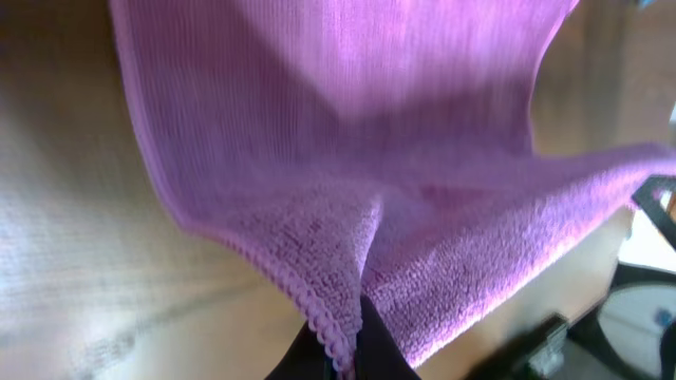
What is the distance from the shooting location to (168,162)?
141 mm

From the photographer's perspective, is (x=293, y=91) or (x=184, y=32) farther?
(x=293, y=91)

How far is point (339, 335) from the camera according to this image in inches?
2.69

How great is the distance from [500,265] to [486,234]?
0.017 meters

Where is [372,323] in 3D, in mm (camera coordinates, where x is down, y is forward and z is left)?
(29, 74, -7)

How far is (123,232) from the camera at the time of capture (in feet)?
0.463

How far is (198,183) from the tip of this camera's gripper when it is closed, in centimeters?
8.9

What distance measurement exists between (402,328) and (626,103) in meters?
0.572

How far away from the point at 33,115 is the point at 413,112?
0.611ft

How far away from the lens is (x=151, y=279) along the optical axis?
0.504ft

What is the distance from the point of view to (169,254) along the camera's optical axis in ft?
0.510

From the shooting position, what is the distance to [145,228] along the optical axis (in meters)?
0.146

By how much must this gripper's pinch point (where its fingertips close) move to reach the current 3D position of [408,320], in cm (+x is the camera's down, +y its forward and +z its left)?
(1.5, 3.4, -2.7)

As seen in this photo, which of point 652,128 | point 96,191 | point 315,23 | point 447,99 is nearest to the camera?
point 96,191

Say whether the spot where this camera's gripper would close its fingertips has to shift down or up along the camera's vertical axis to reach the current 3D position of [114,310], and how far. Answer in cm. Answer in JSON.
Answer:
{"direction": "down", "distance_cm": 1.9}

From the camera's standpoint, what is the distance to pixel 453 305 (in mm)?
144

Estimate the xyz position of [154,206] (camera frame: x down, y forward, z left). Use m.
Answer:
(0.007, 0.146, 0.079)

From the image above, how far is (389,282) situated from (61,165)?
12.6 centimetres

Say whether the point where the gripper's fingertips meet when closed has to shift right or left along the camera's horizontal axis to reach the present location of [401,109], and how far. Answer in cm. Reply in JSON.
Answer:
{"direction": "right", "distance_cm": 3.9}

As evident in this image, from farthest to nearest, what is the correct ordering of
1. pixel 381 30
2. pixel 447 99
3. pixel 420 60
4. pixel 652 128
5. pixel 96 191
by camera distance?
pixel 652 128
pixel 447 99
pixel 420 60
pixel 381 30
pixel 96 191

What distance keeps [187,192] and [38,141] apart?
0.170 feet

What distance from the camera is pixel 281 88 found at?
0.164 metres

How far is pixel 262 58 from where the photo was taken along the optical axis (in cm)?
15.3

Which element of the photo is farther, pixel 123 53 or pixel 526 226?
pixel 526 226

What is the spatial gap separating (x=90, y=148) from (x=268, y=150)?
0.233 ft

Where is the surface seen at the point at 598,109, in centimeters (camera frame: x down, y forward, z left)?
(-10.3, 43.1, -32.7)
